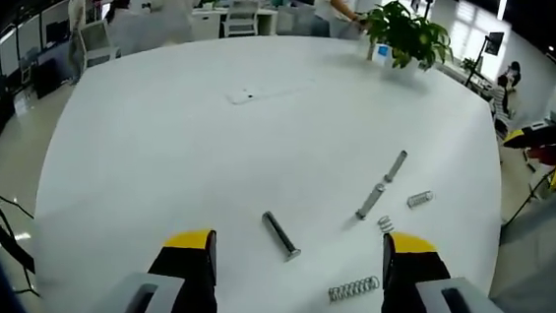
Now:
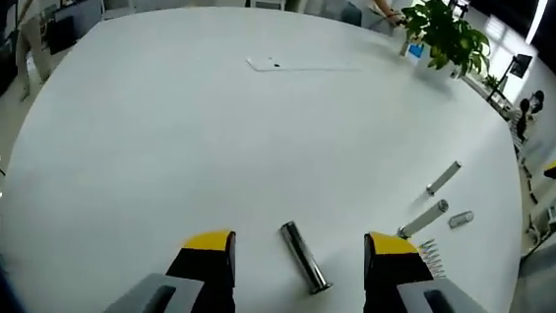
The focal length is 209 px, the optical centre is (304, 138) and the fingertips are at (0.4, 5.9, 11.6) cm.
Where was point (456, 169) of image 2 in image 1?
[404, 156]
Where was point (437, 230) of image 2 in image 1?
[394, 210]
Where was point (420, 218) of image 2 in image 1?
[369, 199]
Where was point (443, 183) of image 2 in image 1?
[396, 170]
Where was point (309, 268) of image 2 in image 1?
[286, 242]
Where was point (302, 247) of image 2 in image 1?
[279, 228]
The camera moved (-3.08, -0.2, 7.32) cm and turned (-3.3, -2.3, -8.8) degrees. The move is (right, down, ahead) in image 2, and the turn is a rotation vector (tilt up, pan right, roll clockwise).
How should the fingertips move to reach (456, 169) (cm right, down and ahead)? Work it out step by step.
Same point in image 1: (404, 156)
Lens distortion: too large to triangulate
Depth by eye ≈ 19.8 cm
Right of the camera ≈ 18.1 cm
Down from the camera ≈ 3.7 cm
From the fingertips = (right, down, depth) − fingertips = (18.1, 3.7, 19.8) − (0.4, 5.9, 11.6) = (17.7, -2.2, 8.2) cm
Between the fingers? no
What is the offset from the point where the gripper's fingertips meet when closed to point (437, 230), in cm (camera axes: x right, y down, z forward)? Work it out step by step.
Same point in image 1: (394, 210)
Lens distortion: too large to triangulate
Depth by eye ≈ 18.8 cm
Right of the camera ≈ 15.4 cm
Down from the camera ≈ 10.6 cm
From the fingertips = (right, down, depth) − fingertips = (15.4, 10.6, 18.8) − (0.4, 5.9, 11.6) = (15.0, 4.7, 7.2) cm
Between the fingers? no
